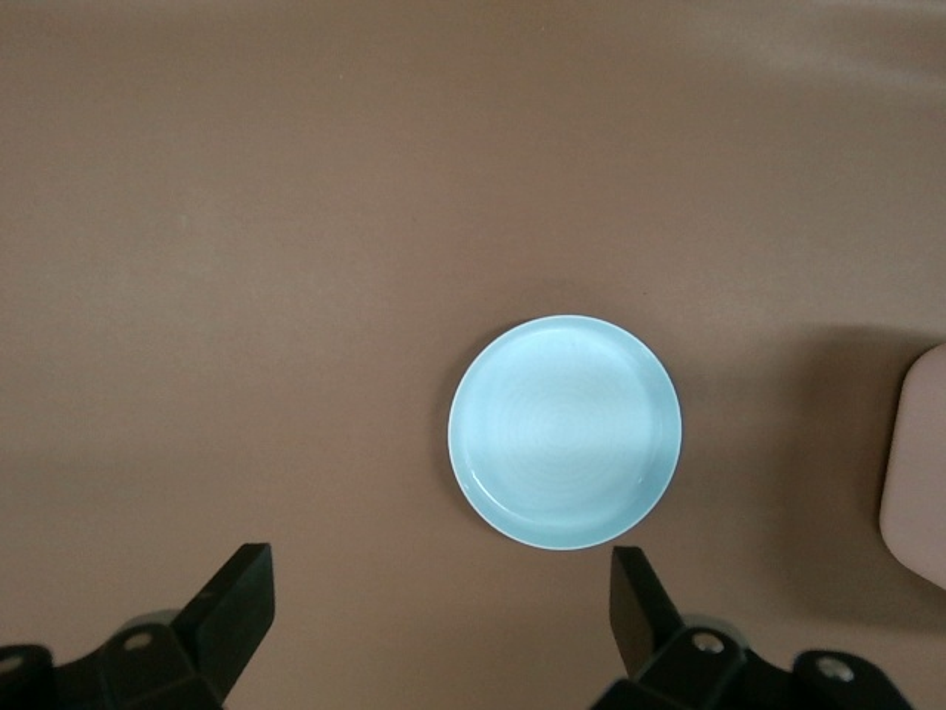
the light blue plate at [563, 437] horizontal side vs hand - right
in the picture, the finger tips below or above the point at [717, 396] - below
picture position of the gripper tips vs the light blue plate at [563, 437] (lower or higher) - lower
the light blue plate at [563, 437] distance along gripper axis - 0.299 m
